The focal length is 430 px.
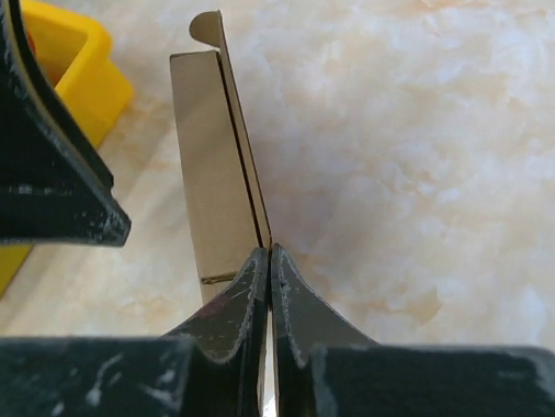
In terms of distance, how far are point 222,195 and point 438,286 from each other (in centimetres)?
13.2

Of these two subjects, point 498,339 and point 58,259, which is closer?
point 498,339

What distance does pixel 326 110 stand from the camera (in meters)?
0.285

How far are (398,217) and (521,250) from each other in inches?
2.61

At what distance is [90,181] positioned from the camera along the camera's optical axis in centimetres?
17.7

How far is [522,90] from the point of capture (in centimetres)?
25.4

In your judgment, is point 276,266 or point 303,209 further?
point 303,209

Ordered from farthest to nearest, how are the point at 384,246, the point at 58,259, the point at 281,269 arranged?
the point at 58,259, the point at 384,246, the point at 281,269

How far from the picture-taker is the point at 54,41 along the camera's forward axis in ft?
1.042

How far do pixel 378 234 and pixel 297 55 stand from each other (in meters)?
0.143

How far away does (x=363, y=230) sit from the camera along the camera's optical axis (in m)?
0.253

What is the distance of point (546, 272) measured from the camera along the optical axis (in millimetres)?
220

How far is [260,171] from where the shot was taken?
0.929ft

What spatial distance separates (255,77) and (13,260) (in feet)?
0.699

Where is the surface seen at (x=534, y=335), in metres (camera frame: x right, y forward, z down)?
(0.129, 0.213, 0.063)

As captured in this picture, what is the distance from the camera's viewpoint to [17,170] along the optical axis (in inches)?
6.25

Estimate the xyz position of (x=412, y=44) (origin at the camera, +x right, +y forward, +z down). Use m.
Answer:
(0.091, 0.284, -0.110)

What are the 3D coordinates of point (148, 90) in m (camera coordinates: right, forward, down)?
(-0.100, 0.331, -0.091)

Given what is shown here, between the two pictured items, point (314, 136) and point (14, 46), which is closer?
point (14, 46)

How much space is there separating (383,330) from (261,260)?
0.420 ft

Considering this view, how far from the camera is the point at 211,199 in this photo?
0.177 meters

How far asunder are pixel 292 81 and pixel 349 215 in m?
0.107

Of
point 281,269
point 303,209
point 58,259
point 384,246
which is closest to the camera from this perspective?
point 281,269
